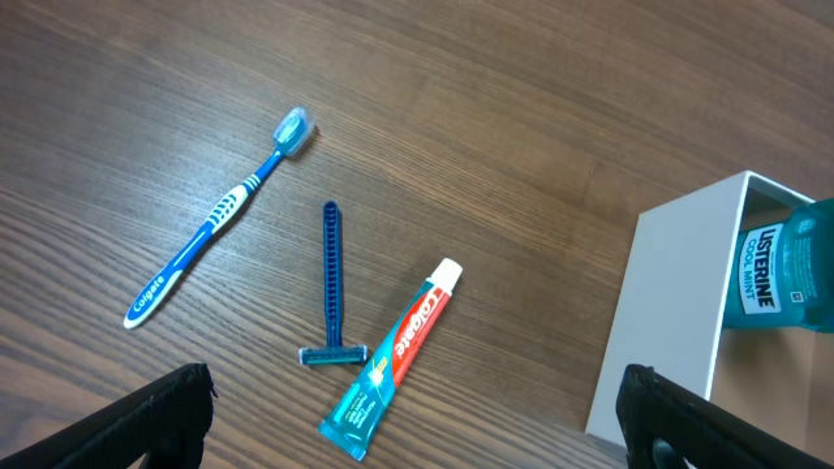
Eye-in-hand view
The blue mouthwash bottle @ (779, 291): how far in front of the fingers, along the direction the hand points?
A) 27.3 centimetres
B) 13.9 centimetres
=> B)
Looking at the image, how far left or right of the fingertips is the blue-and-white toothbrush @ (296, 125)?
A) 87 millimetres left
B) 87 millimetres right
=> A)
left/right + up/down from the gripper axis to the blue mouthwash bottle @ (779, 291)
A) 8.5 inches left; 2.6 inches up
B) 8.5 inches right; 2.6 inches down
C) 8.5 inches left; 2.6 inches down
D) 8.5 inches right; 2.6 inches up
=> B)
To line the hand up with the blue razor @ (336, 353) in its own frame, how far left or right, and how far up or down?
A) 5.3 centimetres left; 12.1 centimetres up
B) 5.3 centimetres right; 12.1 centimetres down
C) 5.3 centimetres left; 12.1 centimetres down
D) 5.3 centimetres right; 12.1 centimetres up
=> C)
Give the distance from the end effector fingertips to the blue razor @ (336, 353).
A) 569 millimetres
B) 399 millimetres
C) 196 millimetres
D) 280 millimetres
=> C)
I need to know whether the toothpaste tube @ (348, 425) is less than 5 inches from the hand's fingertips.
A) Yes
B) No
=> B)
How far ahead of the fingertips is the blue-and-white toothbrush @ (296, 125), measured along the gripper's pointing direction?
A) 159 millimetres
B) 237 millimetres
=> B)
